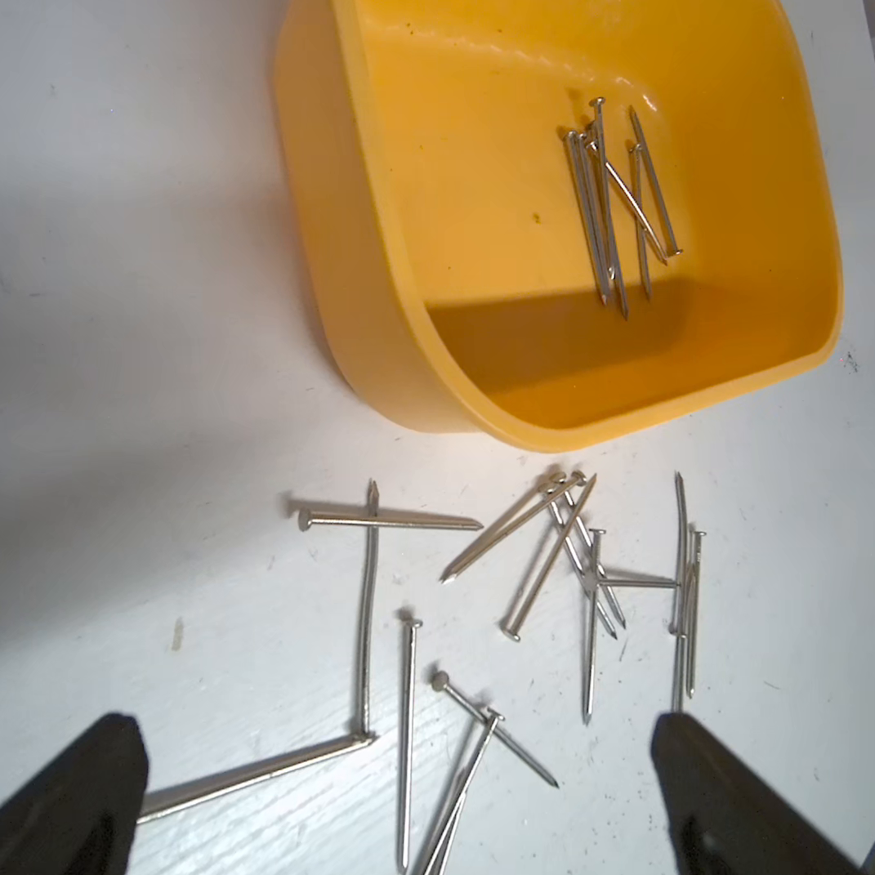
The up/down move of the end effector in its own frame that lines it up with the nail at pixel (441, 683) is 6.8 centimetres down.
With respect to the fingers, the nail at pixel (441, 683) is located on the right.
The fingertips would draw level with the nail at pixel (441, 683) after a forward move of 6.7 centimetres.
